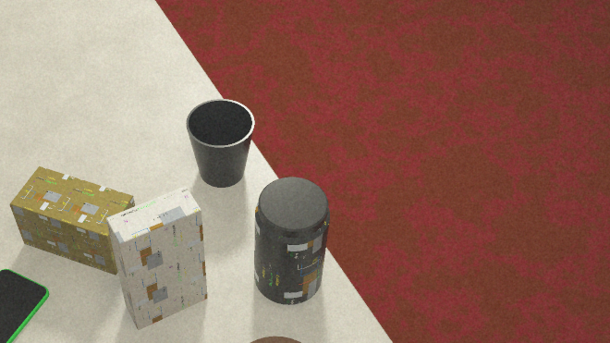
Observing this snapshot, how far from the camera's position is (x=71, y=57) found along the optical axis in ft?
3.913

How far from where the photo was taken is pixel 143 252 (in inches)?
30.82

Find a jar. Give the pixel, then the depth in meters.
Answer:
(290, 239), 0.818 meters

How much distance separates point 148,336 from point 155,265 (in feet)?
0.380

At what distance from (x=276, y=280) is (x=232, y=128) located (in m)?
0.255

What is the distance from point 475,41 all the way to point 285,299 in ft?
6.727

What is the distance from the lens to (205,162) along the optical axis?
989 mm

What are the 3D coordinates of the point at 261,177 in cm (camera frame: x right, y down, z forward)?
(-6.1, 0.9, 104.9)

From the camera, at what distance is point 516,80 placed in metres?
2.619

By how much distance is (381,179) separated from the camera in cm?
228.8

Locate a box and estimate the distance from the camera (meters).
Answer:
(69,217), 0.882 meters

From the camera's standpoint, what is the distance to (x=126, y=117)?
1.111 meters

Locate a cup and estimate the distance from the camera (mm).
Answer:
[221, 130], 1043 mm

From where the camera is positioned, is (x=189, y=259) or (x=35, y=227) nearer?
(x=189, y=259)

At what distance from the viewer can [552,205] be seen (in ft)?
7.417

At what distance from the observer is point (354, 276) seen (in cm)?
205.3

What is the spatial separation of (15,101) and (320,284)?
552 millimetres

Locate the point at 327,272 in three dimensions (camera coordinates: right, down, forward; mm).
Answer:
(28, 126, 953)
